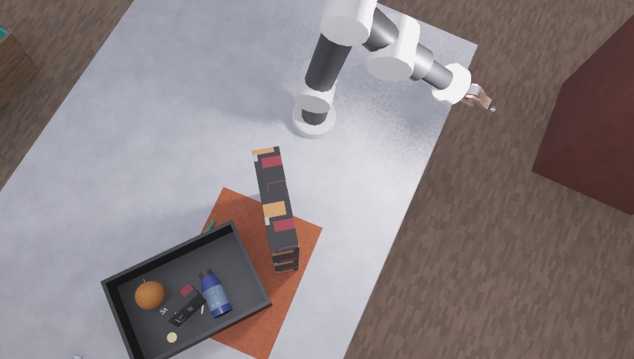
the box at pixel column 277, row 209–the bottle at pixel column 214, row 294 distance	30.0 cm
more distant: point column 149, row 85 or the box at pixel column 277, row 209	point column 149, row 85
the bottle at pixel column 214, row 294 depth estimate	111.1 cm
measured distance point column 631, row 319 to point column 21, row 243	216.9 cm
